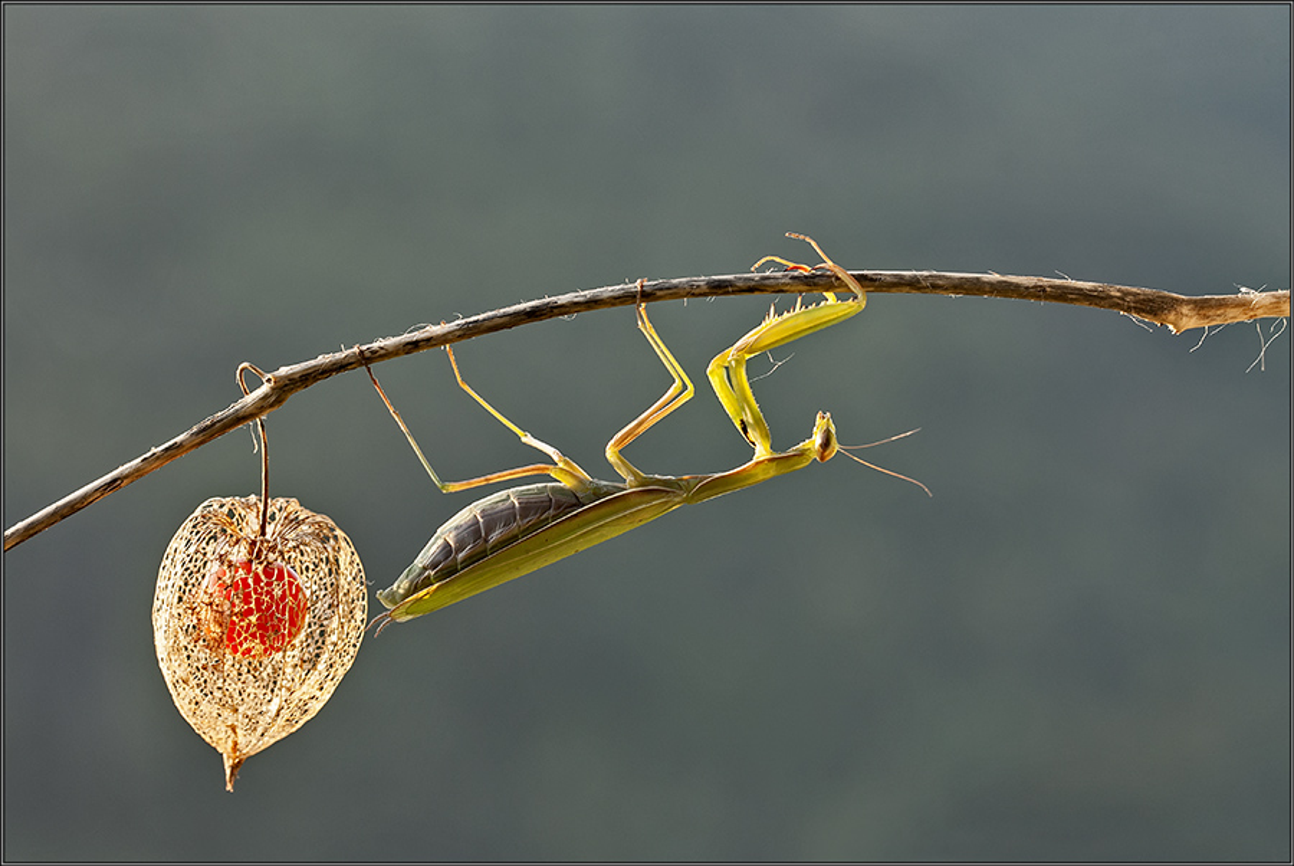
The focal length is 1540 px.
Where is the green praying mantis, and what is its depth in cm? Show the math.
Position in the image: (627, 501)
Edges: (381, 600), (864, 302)
Span in the image = sqrt((864 - 381)^2 + (600 - 302)^2) = 568 px
Physical span: about 8.1 cm
Depth = focal length * physical span / span in the image = 1540 * 8.1 / 568 = 22.0 cm
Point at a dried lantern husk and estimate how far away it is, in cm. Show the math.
Position in the image: (256, 620)
Edges: (227, 787), (279, 499)
Span in the image = sqrt((279 - 227)^2 + (787 - 499)^2) = 293 px
Physical span: about 4.0 cm
Depth = focal length * physical span / span in the image = 1540 * 4.0 / 293 = 21.0 cm
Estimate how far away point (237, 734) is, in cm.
21.3
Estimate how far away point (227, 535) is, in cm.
21.2
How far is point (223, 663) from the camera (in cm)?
20.9
